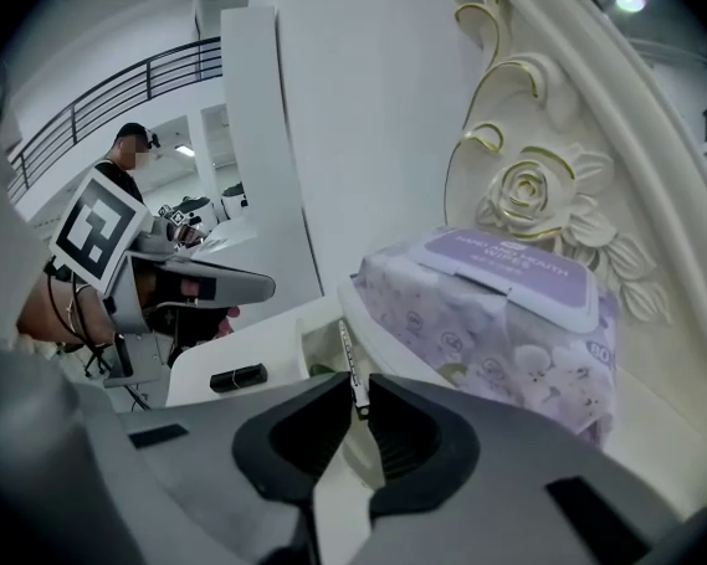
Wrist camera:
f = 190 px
Is it more than 38 cm from the camera to the open drawer at (305, 338)?
A) Yes B) No
B) No
depth of the purple wipes pack at (501, 314)
A) 5.9 cm B) 10.3 cm C) 18.2 cm D) 3.3 cm
A) 5.9 cm
Given point (198, 181) and point (408, 333), return the one farther from the camera.
A) point (408, 333) B) point (198, 181)
B) point (198, 181)
Let me know the depth of point (247, 160).
A) 120.0 cm B) 213.5 cm C) 37.9 cm D) 67.5 cm
D) 67.5 cm
Guess how far point (200, 361) is from the lens.
A) 3.9 cm B) 7.2 cm C) 24.0 cm D) 13.2 cm
C) 24.0 cm
Is point (365, 138) nearer to the camera than point (495, 291), or the other way round?
A) point (495, 291) B) point (365, 138)
A) point (495, 291)
So how far away from us is point (282, 155) in this picture?
A) 72.8 cm B) 103.0 cm C) 145.6 cm D) 51.5 cm
A) 72.8 cm
Measure the straight-line distance from point (408, 333) to the open drawer at (305, 338).
A) 2.7 cm B) 6.6 cm C) 10.3 cm D) 4.3 cm
C) 10.3 cm
